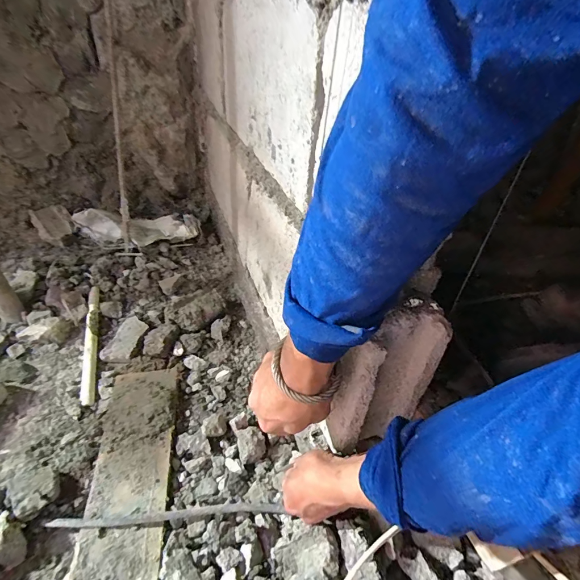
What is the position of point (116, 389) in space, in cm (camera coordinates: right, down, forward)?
(-28.2, 16.2, 58.1)

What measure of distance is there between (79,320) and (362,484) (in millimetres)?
633

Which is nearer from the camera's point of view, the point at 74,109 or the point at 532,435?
the point at 532,435

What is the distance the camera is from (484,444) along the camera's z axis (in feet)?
0.746

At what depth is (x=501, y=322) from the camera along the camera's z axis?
0.711 m

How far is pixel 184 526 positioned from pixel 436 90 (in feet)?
1.719

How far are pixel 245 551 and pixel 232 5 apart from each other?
0.726m

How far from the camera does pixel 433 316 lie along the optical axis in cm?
32.8

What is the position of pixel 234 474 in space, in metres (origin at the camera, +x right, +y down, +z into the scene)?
(-0.076, 0.252, 0.488)

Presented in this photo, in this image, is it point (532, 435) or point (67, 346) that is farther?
point (67, 346)

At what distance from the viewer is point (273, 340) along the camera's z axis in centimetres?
57.2

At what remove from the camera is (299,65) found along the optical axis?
345 millimetres

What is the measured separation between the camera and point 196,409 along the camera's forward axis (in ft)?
1.890

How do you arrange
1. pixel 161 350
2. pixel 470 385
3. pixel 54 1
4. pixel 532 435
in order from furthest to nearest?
pixel 54 1 > pixel 161 350 > pixel 470 385 > pixel 532 435

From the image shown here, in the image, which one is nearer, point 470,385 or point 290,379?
point 290,379

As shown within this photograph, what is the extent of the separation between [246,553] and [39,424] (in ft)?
1.247

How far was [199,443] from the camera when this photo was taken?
52.3 cm

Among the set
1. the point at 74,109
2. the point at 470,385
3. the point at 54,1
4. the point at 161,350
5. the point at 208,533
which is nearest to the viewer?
the point at 208,533

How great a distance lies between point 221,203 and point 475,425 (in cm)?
72.6

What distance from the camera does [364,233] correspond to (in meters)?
0.192

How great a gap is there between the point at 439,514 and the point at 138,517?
0.372 m

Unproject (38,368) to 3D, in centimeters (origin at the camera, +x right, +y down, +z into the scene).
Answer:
(-44.9, 14.1, 63.9)

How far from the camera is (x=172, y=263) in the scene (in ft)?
2.785
